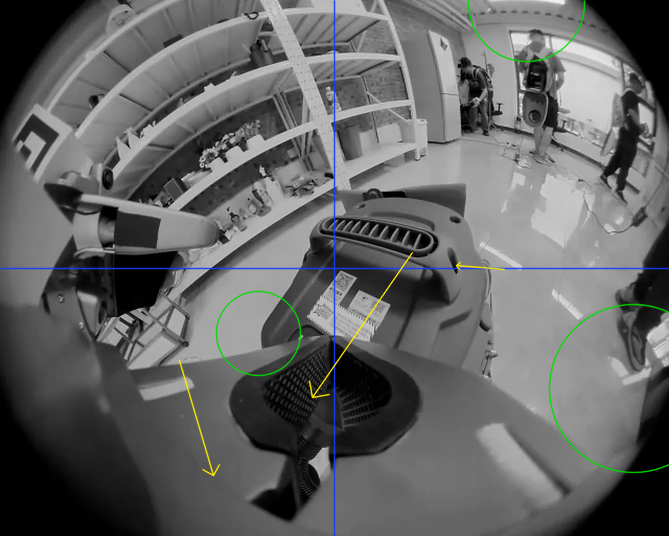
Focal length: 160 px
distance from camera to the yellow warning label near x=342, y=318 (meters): 0.125
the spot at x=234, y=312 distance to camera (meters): 0.738
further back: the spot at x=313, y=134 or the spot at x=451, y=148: spot at x=451, y=148
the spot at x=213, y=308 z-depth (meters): 0.802
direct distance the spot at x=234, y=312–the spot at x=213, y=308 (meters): 0.209
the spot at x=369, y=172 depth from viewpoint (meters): 1.315
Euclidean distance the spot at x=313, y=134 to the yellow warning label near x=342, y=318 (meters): 1.391
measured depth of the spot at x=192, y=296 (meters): 0.943
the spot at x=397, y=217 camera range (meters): 0.163
